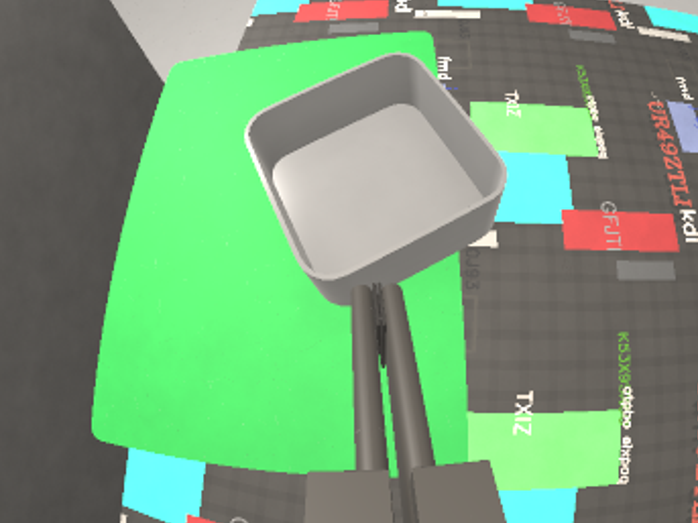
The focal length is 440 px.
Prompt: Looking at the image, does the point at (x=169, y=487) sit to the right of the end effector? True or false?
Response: False.

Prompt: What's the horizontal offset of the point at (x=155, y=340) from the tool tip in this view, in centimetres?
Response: For the point at (x=155, y=340): 20.7 cm left.

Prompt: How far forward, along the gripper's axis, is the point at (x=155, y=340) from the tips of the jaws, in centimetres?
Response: Still 17.5 cm.

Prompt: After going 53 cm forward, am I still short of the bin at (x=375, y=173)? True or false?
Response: False.

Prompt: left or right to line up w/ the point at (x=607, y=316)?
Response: Pretty sure it's right.

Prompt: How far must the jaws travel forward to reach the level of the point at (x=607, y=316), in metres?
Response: 0.133 m more.

